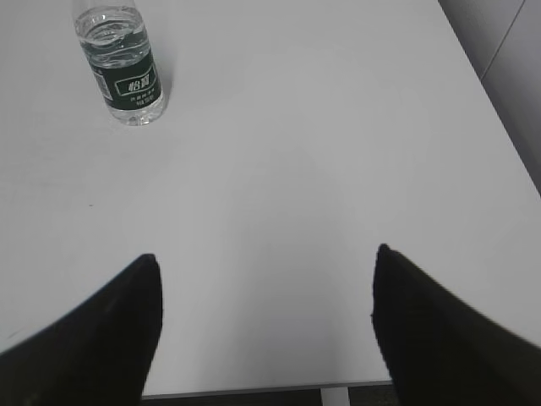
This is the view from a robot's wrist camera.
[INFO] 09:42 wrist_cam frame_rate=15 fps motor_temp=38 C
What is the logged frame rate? 15 fps
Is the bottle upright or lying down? The bottle is standing upright.
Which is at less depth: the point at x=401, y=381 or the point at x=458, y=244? The point at x=401, y=381
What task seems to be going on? Possibly reaching for a water bottle
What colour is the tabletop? The tabletop is white.
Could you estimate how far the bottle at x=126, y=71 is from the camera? 15.2 inches
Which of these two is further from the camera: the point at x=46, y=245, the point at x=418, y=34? The point at x=418, y=34
